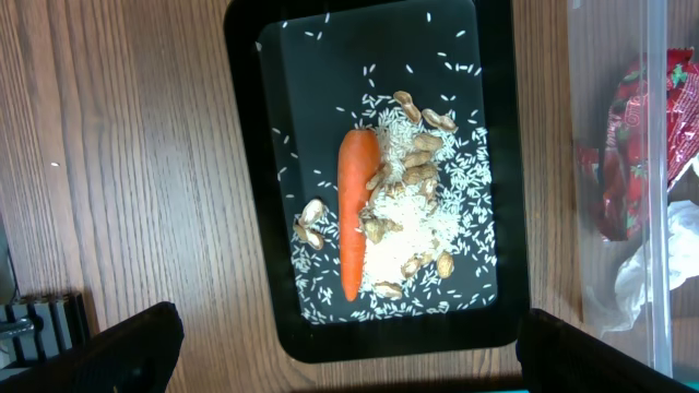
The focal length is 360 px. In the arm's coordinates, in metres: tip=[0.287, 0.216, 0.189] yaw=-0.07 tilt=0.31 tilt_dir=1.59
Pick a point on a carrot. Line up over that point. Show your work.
Carrot: at (353, 213)
Spot straight below the gripper: (356, 211)
Error right in the picture: about -0.003 m
Error up in the picture: about -0.002 m
Picture right, in the arm's axes = (cos(yaw), sin(yaw)) = (cos(-0.07), sin(-0.07)) = (0.998, -0.070)
Picture up, in the arm's axes = (-sin(yaw), cos(yaw)) = (0.070, 0.998)
Move = error right * picture right + error up * picture up = -0.003 * (0.998, -0.070) + (-0.002) * (0.070, 0.998) = (-0.003, -0.002) m
New position = tip + move = (0.287, 0.216) + (-0.003, -0.002) = (0.284, 0.214) m
Distance to move = sqrt((-0.003)^2 + (-0.002)^2) = 0.004 m
Already lined up (within 0.02 m)? 0.004 < 0.02, so yes
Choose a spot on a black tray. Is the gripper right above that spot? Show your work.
Black tray: at (262, 164)
Spot straight below the gripper: (356, 211)
Error right in the picture: about -0.075 m
Error up in the picture: about 0.033 m
Picture right, in the arm's axes = (cos(yaw), sin(yaw)) = (cos(-0.07), sin(-0.07)) = (0.998, -0.070)
Picture up, in the arm's axes = (-sin(yaw), cos(yaw)) = (0.070, 0.998)
Move = error right * picture right + error up * picture up = -0.075 * (0.998, -0.070) + 0.033 * (0.070, 0.998) = (-0.073, 0.038) m
New position = tip + move = (0.287, 0.216) + (-0.073, 0.038) = (0.214, 0.254) m
Distance to move = sqrt((-0.073)^2 + 0.038^2) = 0.082 m
Lined up (within 0.02 m)? 0.082 >= 0.02, so no
